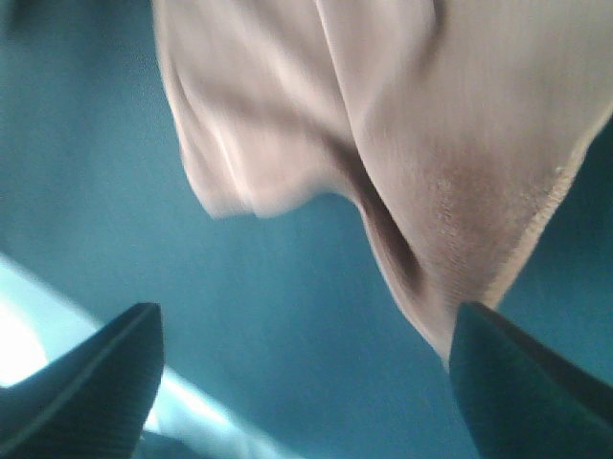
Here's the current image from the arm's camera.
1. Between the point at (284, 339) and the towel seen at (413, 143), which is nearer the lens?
The towel seen at (413, 143).
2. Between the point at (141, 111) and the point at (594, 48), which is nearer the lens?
The point at (594, 48).
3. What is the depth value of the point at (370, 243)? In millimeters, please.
311mm.
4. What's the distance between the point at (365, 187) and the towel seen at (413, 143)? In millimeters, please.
44mm.
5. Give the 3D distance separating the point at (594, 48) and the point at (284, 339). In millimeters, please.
260mm.
